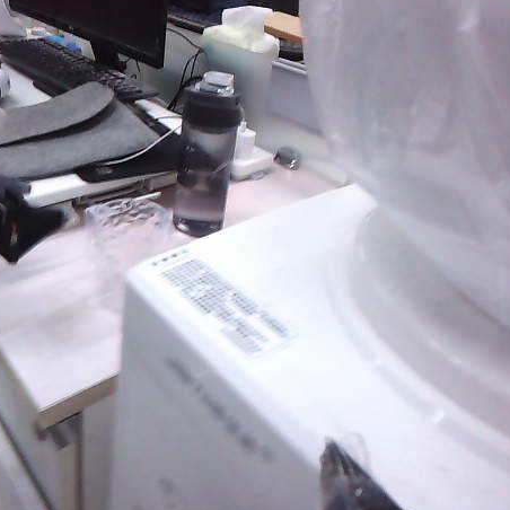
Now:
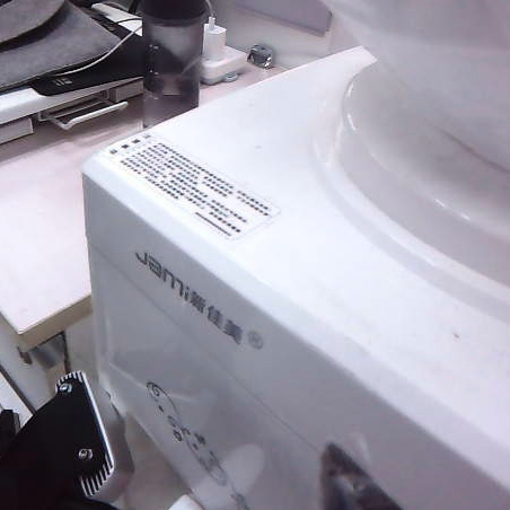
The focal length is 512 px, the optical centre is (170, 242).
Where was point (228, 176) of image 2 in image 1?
[253, 296]
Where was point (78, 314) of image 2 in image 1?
[97, 395]
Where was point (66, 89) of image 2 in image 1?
[106, 178]
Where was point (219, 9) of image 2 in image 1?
[250, 111]
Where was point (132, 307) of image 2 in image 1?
[156, 404]
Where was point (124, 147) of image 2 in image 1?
[164, 260]
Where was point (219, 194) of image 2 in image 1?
[244, 312]
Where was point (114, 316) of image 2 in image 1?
[138, 409]
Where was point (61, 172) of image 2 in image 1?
[93, 253]
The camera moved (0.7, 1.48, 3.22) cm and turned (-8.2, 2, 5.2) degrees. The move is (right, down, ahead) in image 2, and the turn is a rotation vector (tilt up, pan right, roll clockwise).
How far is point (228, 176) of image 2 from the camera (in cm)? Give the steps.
Same point in image 1: (253, 296)
Lens distortion: small
With the camera's turn undone = (253, 296) rotated by (8.2, -2, -5.2) degrees = (236, 216)
Parallax in y = 216 - 176 = 40 px
Pixels from centre = 216 - 242 = -26 px
Depth = (focal length · move down - pixels from centre · move ahead) / parallax = (512 · 1.48 - (-26) · 3.22) / 40 = (757.76 - (-83.72)) / 40 = 841.48 / 40 = 21.0 cm
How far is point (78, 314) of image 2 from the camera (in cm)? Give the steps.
Same point in image 1: (97, 395)
Lens distortion: small
With the camera's turn undone = (97, 395) rotated by (8.2, -2, -5.2) degrees = (92, 325)
Parallax in x = 92 - 78 = 14 px
Pixels from centre = 92 - 170 = -78 px
Depth = (focal length · move right - pixels from centre · move ahead) / parallax = (512 · 0.7 - (-78) · 3.22) / 14 = (358.4 - (-251.16)) / 14 = 609.56 / 14 = 43.5 cm
